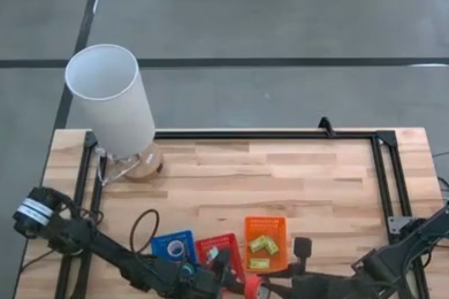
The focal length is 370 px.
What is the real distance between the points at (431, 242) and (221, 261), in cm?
39.4
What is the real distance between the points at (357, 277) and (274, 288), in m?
0.163
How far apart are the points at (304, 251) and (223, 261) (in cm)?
16.9
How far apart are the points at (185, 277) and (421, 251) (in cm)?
45.1
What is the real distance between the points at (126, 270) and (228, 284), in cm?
21.0
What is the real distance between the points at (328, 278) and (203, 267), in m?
0.237
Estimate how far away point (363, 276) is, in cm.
64.9
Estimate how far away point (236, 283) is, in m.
0.748
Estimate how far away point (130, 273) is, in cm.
74.9
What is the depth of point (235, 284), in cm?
74.6
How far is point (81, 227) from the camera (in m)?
0.676
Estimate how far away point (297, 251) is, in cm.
70.5
